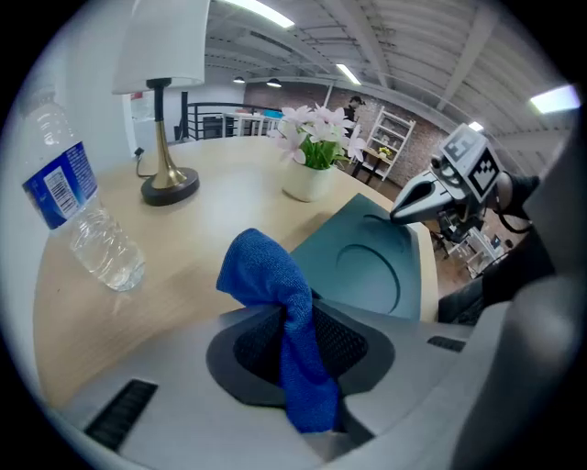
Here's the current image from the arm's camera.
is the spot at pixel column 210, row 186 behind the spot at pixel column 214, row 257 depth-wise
Yes

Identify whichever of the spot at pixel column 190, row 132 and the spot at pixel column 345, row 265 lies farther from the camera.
spot at pixel column 190, row 132

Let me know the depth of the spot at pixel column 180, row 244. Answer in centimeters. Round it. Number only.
17

